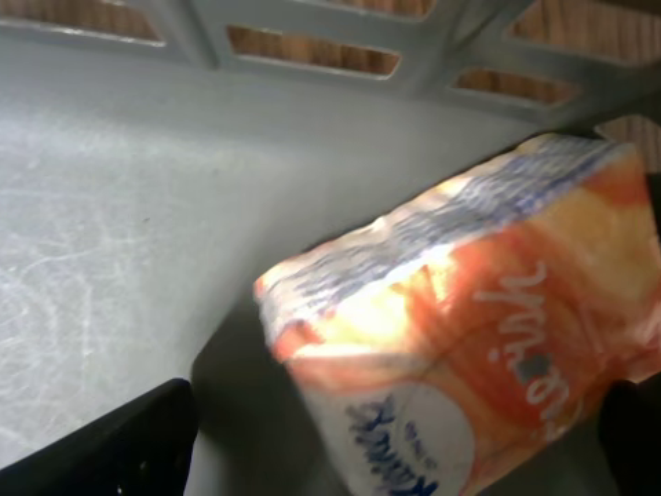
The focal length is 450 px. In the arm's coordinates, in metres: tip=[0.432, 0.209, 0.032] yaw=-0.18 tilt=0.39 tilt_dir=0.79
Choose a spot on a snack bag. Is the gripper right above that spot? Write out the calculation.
Snack bag: at (462, 321)
Where the gripper would land: (391, 406)
Gap right in the picture ≈ 0.009 m
Gap up in the picture ≈ 0.023 m
Picture right, in the arm's axes = (cos(yaw), sin(yaw)) = (cos(-0.18), sin(-0.18)) = (0.984, -0.179)
Picture up, in the arm's axes = (-sin(yaw), cos(yaw)) = (0.179, 0.984)
Move = gap right × picture right + gap up × picture up = 0.009 × (0.984, -0.179) + 0.023 × (0.179, 0.984) = (0.013, 0.021) m
Target = tip + move = (0.432, 0.209) + (0.013, 0.021) = (0.445, 0.230) m
Distance to move = √(0.013² + 0.021²) = 0.025 m
Lined up (within 0.02 m)? 0.025 ≥ 0.02, so no
